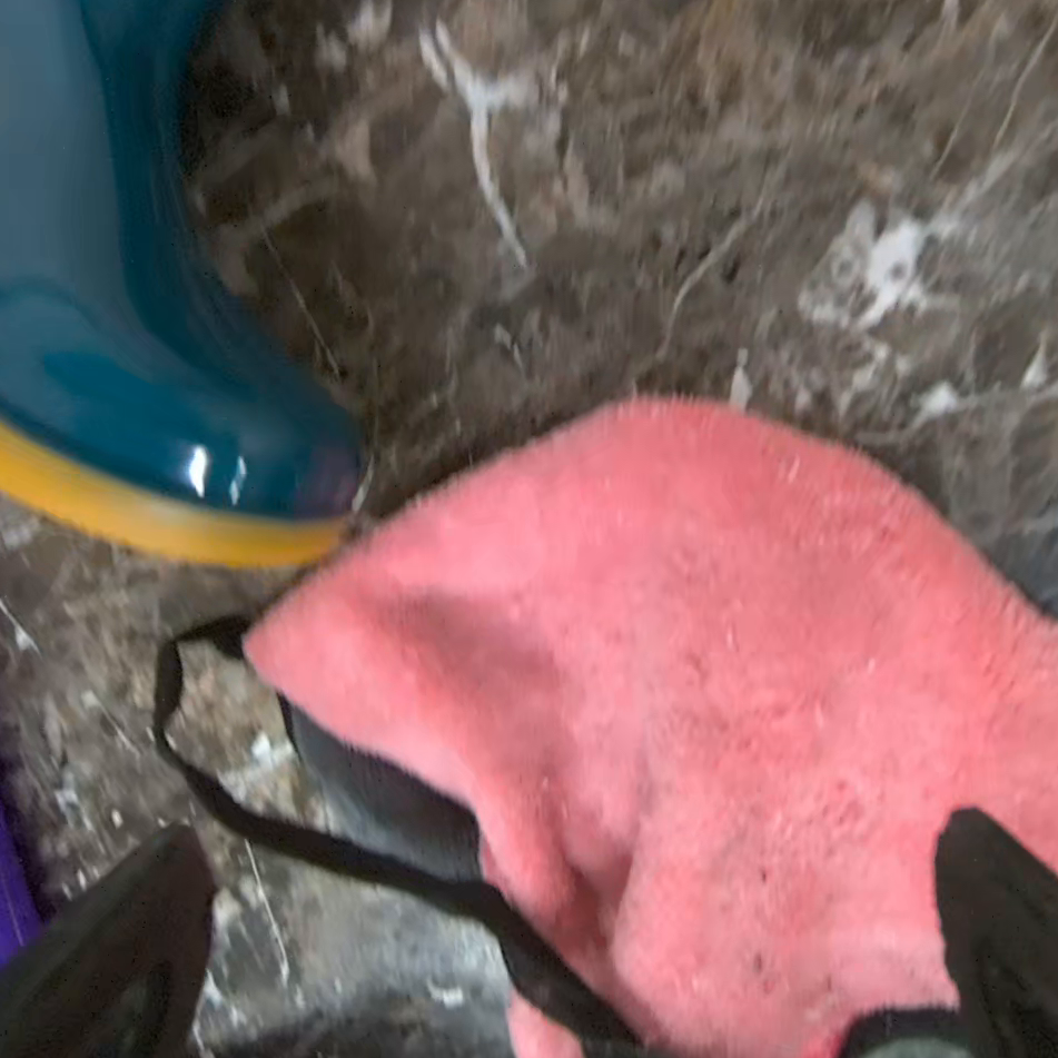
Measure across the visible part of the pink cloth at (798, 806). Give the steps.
Real size ~ 12.9 cm
Opposite edges: (613, 1003), (1009, 585)
Size in pixels = sqrt((1009 - 613)**2 + (1003 - 585)**2) = 576 px
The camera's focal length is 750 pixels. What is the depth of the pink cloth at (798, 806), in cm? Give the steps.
Depth = focal length * real size / size in pixels = 750 * 12.9 / 576 = 16.8 cm
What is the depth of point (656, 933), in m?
0.174
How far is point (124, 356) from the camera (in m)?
0.142
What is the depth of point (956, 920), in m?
0.087
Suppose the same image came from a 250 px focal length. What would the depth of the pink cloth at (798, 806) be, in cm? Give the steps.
Depth = focal length * real size / size in pixels = 250 * 12.9 / 576 = 5.6 cm
